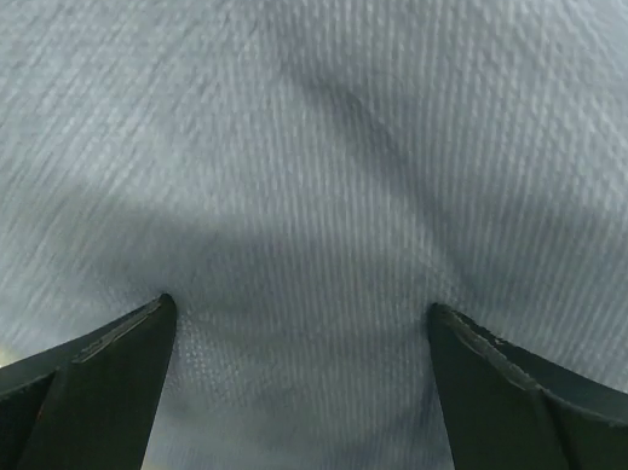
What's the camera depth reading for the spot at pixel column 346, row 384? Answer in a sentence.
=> The spot at pixel column 346, row 384 appears at a camera distance of 0.157 m.
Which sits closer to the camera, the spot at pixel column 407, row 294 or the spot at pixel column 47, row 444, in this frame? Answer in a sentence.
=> Of the spot at pixel column 407, row 294 and the spot at pixel column 47, row 444, the lower depth value goes to the spot at pixel column 47, row 444.
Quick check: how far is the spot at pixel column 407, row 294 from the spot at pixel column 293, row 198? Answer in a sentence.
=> The spot at pixel column 407, row 294 and the spot at pixel column 293, row 198 are 0.045 m apart.
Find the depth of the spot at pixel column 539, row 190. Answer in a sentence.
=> As far as I can tell, the spot at pixel column 539, row 190 is 0.118 m from the camera.
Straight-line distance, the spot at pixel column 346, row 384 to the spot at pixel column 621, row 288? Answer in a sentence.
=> From the spot at pixel column 346, row 384 to the spot at pixel column 621, row 288 it is 0.087 m.
